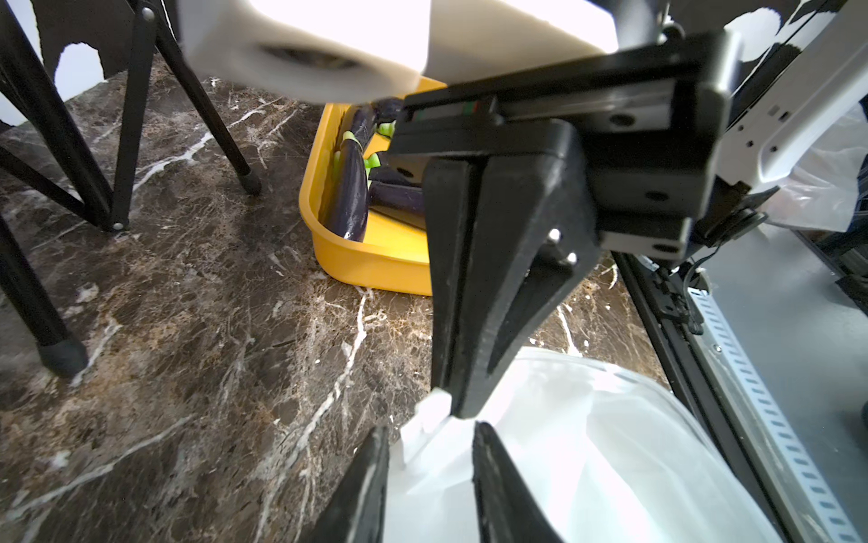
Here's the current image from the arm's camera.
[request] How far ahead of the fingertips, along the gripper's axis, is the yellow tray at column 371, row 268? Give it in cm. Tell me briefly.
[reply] The yellow tray at column 371, row 268: 17 cm.
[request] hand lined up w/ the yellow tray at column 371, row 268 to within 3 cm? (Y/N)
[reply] N
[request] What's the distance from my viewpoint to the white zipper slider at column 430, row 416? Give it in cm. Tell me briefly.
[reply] Close to 9 cm.
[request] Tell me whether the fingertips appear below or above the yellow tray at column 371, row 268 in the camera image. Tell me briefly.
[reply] The fingertips appear below the yellow tray at column 371, row 268 in the camera image.
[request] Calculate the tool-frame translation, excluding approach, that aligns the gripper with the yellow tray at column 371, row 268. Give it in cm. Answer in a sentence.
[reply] You'd move 5 cm left and 3 cm down.
